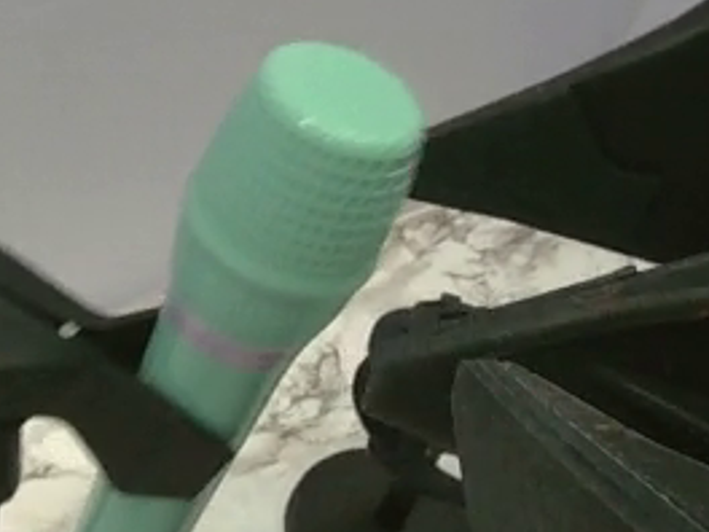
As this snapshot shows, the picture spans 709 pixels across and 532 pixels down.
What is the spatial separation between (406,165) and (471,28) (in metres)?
0.541

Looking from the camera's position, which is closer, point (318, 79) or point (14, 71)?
point (318, 79)

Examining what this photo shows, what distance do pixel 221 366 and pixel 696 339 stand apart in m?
0.114

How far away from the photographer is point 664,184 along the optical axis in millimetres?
258

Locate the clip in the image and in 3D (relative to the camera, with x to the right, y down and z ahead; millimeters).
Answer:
[55,382], at (-72, 28, 248)

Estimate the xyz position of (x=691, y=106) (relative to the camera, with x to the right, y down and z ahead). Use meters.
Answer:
(0.075, -0.036, 0.249)

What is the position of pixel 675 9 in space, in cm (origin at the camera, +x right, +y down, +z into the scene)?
(24.5, -19.9, 85.3)

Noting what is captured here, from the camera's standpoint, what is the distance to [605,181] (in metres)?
0.259

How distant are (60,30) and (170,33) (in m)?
0.069

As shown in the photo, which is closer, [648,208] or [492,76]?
[648,208]

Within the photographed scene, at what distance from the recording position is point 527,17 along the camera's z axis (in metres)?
0.772

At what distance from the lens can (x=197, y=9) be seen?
1.808ft

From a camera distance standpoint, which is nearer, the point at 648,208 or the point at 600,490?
the point at 600,490

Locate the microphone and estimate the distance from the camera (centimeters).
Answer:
[248,307], 22.6 centimeters

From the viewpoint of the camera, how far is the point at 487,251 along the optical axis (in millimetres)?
827

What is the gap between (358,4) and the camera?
638 millimetres

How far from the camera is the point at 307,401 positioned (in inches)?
26.38

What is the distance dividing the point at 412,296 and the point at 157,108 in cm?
26.3

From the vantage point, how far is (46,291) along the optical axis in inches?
10.27
